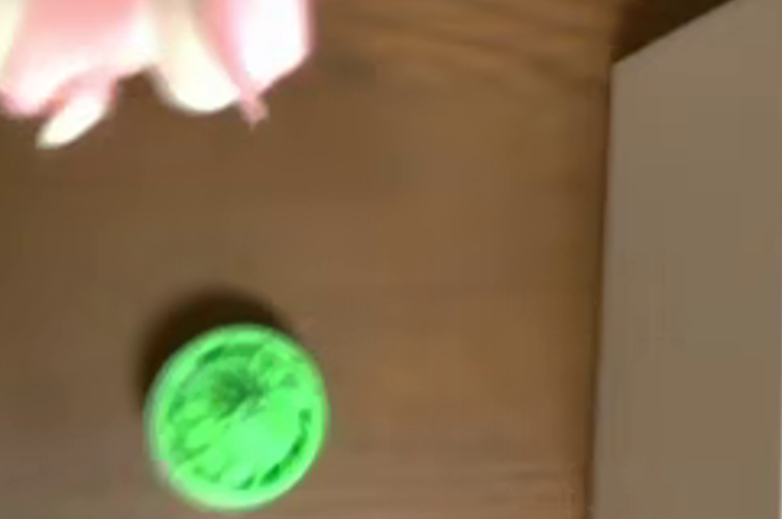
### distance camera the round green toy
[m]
0.308

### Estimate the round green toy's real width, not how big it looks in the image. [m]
0.052

